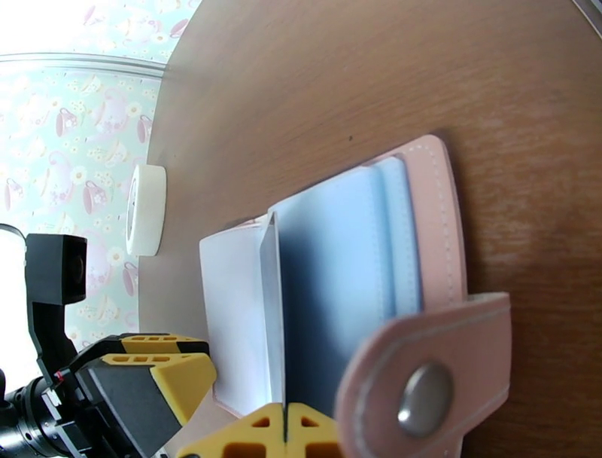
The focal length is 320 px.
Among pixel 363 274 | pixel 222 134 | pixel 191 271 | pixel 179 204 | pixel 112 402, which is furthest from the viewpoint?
pixel 179 204

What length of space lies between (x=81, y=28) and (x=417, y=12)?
0.644 m

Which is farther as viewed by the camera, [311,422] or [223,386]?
[223,386]

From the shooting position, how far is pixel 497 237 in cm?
6.3

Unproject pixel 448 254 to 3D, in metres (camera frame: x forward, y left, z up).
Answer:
(0.069, -0.036, -0.001)

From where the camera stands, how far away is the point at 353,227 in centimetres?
9.2

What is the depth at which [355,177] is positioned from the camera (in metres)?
0.091

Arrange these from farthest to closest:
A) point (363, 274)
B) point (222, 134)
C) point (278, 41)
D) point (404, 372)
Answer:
point (222, 134) > point (278, 41) > point (363, 274) > point (404, 372)

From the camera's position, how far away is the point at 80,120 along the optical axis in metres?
0.489

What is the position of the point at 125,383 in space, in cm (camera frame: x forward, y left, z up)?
(12.2, 8.0, -6.3)

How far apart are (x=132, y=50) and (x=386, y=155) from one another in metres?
0.670

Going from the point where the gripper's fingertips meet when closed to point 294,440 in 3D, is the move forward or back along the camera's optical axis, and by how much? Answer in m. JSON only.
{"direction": "back", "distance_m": 0.023}

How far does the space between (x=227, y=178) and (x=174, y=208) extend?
13.5 centimetres

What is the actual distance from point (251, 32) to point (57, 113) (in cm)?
55.1

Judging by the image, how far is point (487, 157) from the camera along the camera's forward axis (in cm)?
6.5

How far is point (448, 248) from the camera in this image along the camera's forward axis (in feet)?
0.225

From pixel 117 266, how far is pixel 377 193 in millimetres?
597

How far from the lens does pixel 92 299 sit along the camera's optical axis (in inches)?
20.28

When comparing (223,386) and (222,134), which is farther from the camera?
(222,134)

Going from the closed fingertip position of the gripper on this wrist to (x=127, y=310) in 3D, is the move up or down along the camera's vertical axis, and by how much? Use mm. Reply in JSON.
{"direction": "down", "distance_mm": 73}

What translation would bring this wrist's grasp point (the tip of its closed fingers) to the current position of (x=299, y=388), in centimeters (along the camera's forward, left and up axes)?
(2.1, 0.1, -0.3)

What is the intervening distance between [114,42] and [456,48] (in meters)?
0.670

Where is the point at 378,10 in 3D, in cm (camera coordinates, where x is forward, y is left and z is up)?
(9.0, -3.1, 9.0)

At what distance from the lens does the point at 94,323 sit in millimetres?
513

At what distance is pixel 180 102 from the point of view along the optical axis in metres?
0.332

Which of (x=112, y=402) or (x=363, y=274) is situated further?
(x=112, y=402)

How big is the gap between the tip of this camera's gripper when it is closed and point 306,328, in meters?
0.028
